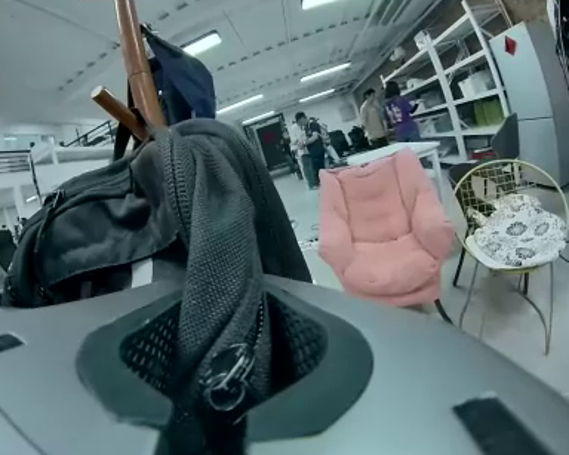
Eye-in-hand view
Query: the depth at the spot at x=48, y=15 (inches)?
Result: The depth is 26.4 in.
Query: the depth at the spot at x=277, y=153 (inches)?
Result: The depth is 225.6 in.
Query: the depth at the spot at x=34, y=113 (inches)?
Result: The depth is 71.5 in.
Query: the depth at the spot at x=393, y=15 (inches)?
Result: The depth is 104.3 in.
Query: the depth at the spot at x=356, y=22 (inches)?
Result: The depth is 117.2 in.
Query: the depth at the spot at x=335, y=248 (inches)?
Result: The depth is 47.6 in.
